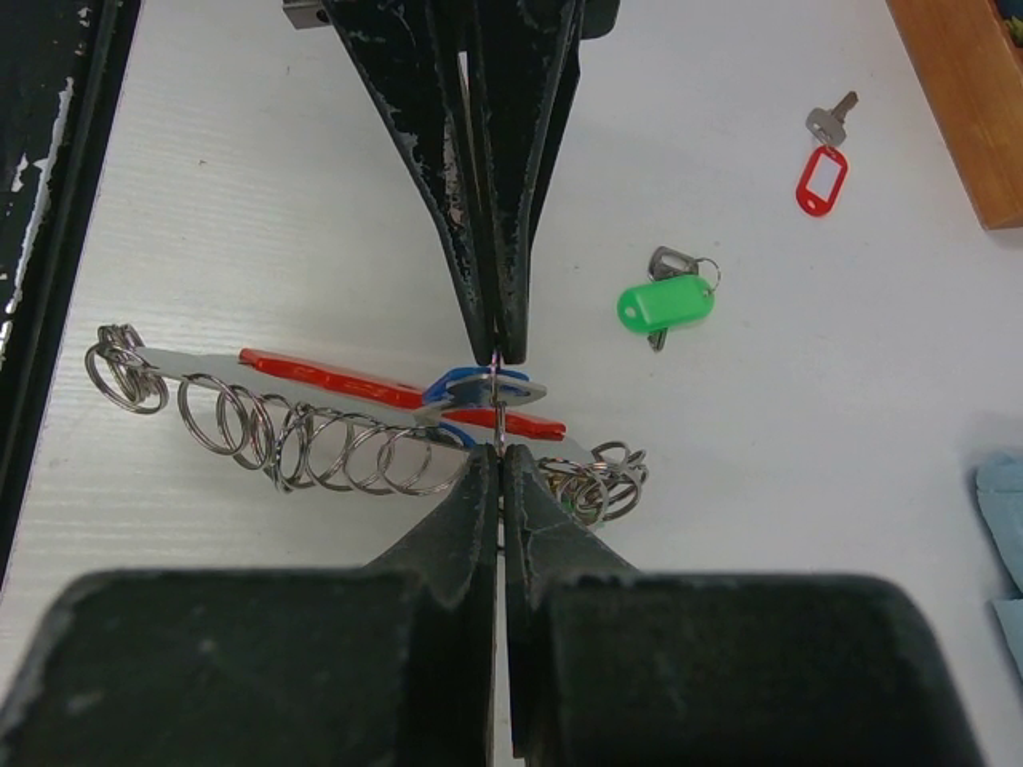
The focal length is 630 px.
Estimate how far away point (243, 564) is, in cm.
20.8
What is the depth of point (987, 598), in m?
0.30
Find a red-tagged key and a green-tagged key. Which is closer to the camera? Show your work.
Red-tagged key: at (825, 171), depth ≈ 34.2 cm
Green-tagged key: at (673, 302), depth ≈ 27.9 cm
Compare the depths: 27.9 < 34.2
Answer: green-tagged key
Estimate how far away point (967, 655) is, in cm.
28.5
